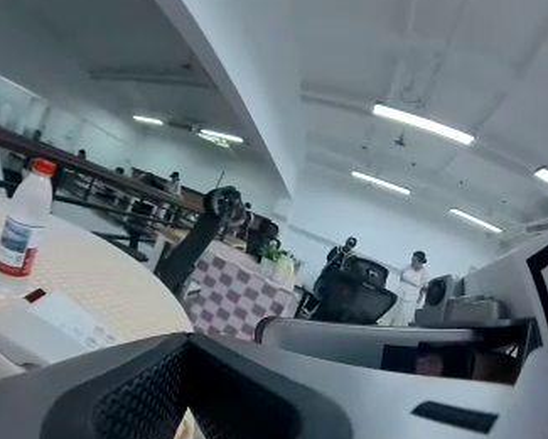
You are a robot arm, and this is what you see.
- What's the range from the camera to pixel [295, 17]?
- That's 279.2cm.
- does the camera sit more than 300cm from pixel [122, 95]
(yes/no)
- Yes.
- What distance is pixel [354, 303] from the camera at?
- I'd estimate 187.1cm.
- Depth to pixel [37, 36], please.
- About 316.8cm.
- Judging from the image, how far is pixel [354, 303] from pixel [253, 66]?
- That's roughly 232.9cm.
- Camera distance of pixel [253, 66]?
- It's about 239.7cm away.
